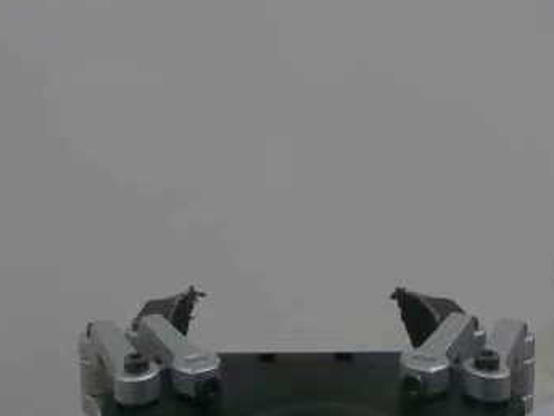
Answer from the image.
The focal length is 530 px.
The point at (134, 247) sits 631 millimeters from the camera.
In this image, the depth of the point at (60, 197) is roughly 623 millimeters.
The vector from the point at (376, 295) to the point at (60, 197) has a length of 392 millimeters.
Relative to the camera, the point at (376, 295) sits at a depth of 637 millimeters.
The range from the camera to the point at (274, 257) is 633 millimeters.
